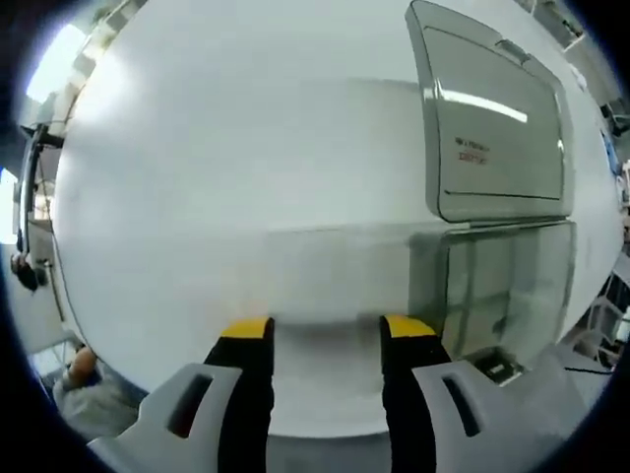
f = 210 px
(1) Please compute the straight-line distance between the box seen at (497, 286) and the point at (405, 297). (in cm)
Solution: 8.8
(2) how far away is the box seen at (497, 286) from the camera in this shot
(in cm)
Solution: 12.0
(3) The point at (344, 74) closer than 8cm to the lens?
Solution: No.
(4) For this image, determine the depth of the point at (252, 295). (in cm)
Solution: 12.6
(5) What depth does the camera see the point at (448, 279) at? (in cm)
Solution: 12.1
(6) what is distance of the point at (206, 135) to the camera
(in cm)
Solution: 12.7
